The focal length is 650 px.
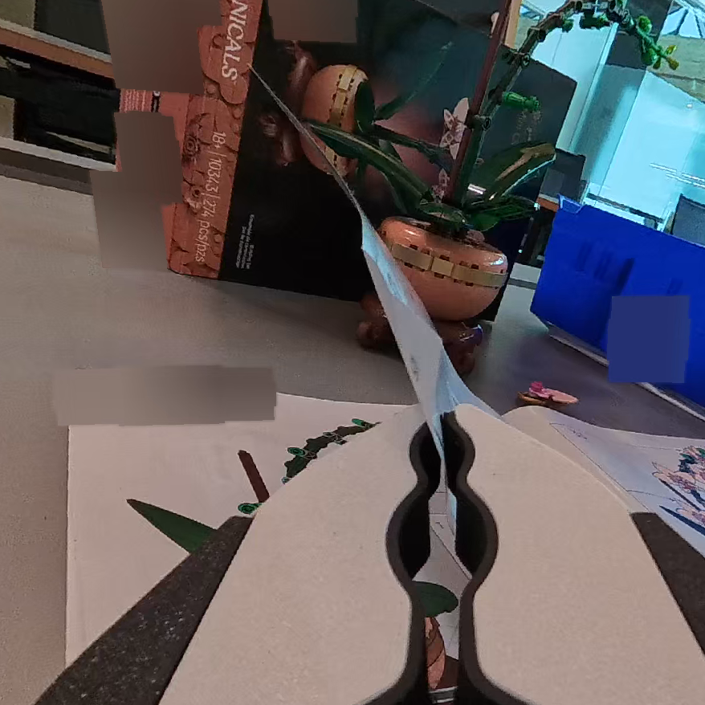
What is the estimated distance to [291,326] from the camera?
39.6cm

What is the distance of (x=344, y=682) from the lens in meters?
0.067

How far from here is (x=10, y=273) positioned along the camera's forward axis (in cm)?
35.4

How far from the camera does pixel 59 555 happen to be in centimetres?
16.6

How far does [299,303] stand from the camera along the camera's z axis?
44.7 centimetres

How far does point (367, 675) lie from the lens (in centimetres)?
6.8
